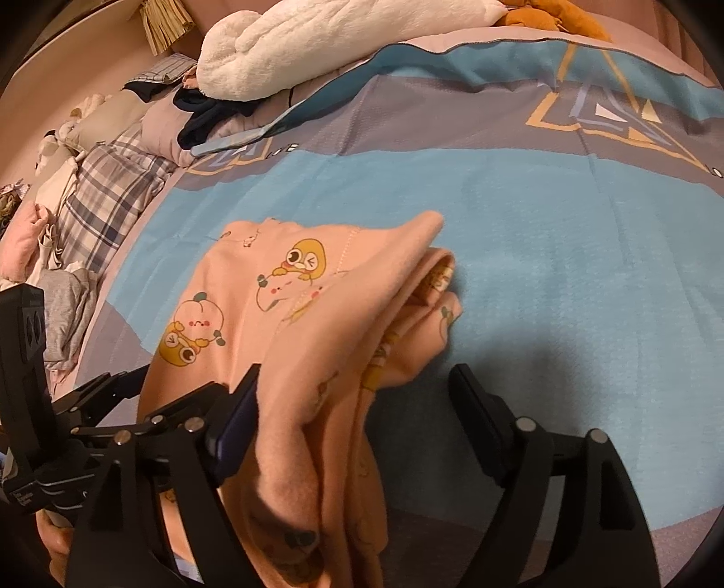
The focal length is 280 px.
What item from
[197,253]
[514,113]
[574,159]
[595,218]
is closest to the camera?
[595,218]

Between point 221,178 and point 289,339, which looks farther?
point 221,178

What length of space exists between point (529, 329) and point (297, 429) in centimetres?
10.1

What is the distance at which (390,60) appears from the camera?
0.247 m

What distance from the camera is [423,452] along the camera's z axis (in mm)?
97

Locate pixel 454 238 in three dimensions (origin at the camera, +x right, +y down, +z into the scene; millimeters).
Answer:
(51, -32, 148)

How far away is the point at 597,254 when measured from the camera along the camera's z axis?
108mm

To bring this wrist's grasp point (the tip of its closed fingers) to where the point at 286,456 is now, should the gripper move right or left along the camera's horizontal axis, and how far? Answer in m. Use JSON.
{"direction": "left", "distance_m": 0.024}

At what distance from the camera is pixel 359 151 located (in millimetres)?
236

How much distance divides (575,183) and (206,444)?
232mm

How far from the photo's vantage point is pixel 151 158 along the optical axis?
0.556m

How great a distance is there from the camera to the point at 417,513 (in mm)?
83

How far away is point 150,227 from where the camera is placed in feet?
1.199

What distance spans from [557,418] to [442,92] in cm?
33.8

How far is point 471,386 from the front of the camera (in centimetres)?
8.9

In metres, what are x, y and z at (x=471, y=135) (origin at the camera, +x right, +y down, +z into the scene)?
(0.092, -0.139, 0.197)

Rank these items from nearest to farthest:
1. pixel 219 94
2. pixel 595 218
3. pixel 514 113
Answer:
pixel 595 218
pixel 514 113
pixel 219 94

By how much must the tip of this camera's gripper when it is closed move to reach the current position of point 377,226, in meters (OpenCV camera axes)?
(0.007, -0.081, 0.045)

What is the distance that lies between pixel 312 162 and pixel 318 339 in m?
0.220

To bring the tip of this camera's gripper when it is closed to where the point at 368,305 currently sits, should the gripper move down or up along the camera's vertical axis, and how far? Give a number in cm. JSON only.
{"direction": "up", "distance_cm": 3.4}

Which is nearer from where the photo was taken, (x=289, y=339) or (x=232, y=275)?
(x=289, y=339)

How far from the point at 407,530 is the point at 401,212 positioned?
0.175 meters

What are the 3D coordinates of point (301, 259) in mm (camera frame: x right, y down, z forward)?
(-32, -19, 137)

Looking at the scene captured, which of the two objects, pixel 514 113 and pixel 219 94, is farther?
pixel 219 94

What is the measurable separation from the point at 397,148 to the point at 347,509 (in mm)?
253

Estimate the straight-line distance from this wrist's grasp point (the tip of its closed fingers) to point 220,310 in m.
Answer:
0.088

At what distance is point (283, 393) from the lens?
75 millimetres
